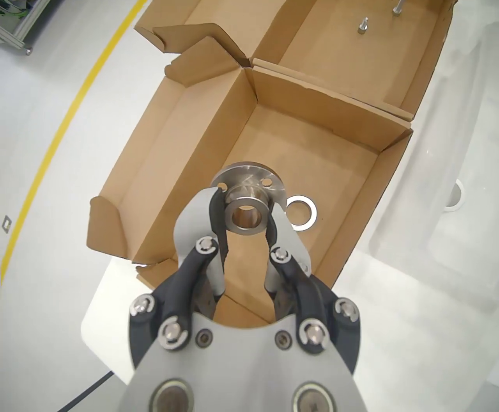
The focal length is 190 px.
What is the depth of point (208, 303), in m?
0.09
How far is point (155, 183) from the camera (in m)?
0.30
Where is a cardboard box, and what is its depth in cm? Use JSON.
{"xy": [383, 68], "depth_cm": 26.8}
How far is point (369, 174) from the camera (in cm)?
25.3
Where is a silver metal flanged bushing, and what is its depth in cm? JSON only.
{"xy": [250, 186], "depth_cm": 11.6}
